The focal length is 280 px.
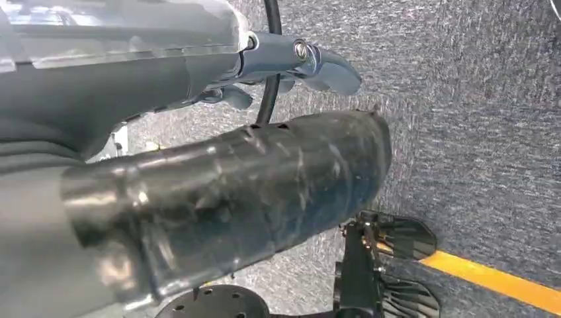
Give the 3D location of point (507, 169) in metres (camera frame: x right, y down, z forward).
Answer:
(0.414, 0.018, 0.524)

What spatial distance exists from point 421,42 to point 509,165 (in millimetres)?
292

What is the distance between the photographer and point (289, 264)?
3.138 feet

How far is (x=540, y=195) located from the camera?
50.1 centimetres

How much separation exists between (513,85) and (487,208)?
0.773 ft

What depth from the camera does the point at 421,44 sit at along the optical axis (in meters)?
0.571

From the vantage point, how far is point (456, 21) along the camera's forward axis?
0.527 m

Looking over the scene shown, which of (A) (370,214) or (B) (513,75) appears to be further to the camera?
(A) (370,214)

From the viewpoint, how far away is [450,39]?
0.538 m

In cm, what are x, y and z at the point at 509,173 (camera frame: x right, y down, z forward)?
(41.7, 2.5, 52.3)

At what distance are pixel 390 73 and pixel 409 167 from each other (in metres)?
0.213

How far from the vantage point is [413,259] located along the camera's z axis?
2.139 ft

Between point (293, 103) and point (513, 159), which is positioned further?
point (293, 103)

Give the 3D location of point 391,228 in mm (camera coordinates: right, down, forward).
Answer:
(248, 158, 662)

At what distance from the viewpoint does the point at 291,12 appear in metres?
0.747

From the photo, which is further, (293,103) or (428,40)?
(293,103)

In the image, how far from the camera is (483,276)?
584 mm

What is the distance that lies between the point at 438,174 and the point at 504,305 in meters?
0.291

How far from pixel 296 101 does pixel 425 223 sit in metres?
0.449

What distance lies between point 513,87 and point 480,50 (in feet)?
0.286

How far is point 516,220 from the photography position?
0.529 m
